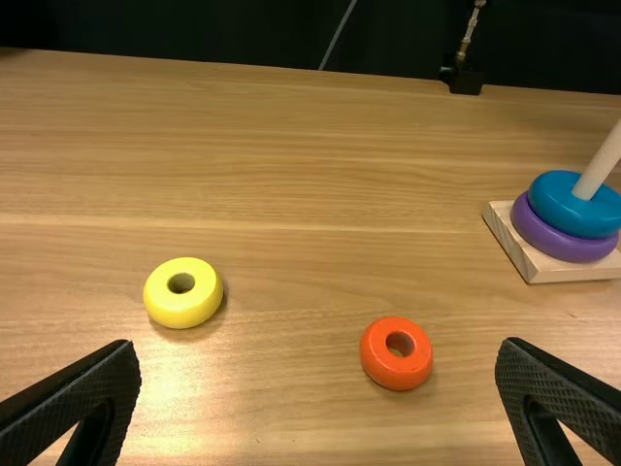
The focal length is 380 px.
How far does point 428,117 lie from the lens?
490 millimetres

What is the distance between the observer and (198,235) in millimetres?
295

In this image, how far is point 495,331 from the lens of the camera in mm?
255

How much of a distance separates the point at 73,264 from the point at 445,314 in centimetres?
26.1

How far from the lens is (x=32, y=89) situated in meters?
0.44

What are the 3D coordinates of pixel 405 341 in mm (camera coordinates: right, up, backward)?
(54, -66, -226)

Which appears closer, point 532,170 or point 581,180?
point 581,180

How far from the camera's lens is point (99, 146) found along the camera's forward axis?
370 millimetres

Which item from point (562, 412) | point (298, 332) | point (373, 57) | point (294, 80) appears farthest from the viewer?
point (373, 57)

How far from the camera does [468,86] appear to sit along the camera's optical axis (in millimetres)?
556

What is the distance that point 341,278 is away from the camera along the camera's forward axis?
27.7 cm

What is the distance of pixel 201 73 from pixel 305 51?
0.16m

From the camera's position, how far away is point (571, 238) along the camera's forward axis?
0.892 feet

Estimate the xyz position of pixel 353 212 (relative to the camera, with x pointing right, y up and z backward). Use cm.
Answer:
(3.5, 1.7, -33.4)

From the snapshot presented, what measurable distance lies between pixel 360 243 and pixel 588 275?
0.18m

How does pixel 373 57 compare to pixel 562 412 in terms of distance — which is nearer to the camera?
pixel 562 412

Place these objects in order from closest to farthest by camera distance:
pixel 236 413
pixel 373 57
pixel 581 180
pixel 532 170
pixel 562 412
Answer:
1. pixel 562 412
2. pixel 236 413
3. pixel 581 180
4. pixel 532 170
5. pixel 373 57

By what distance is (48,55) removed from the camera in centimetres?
51.3

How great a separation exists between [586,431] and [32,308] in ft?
0.92

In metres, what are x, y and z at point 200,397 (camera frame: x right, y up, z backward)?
(-0.062, -0.090, -0.205)

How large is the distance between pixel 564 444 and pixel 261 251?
0.24 meters

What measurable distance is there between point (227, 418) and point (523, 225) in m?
0.25

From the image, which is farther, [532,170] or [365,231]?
[532,170]
